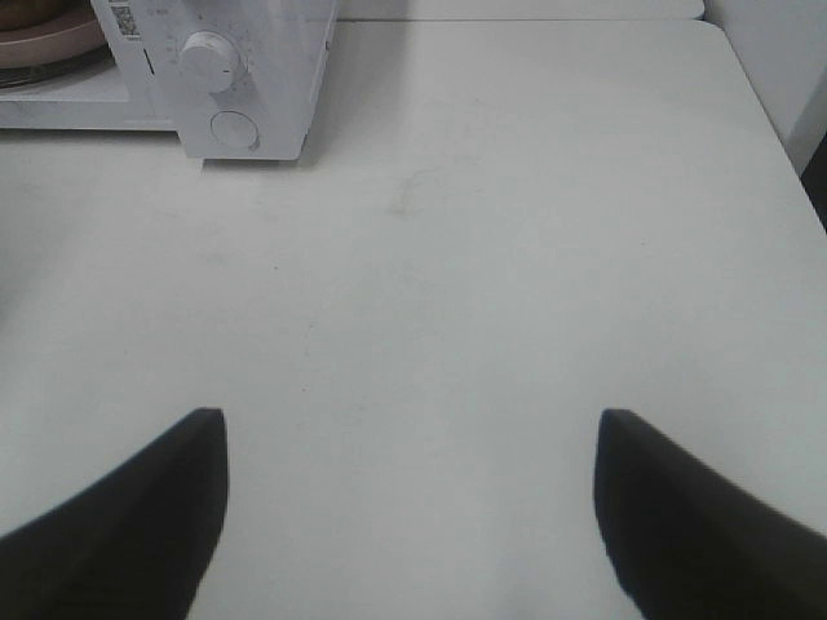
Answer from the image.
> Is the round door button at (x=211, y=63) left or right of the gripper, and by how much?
12.8 centimeters left
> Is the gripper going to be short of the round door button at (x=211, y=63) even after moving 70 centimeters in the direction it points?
No
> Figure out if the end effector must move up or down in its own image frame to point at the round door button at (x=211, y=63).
Up
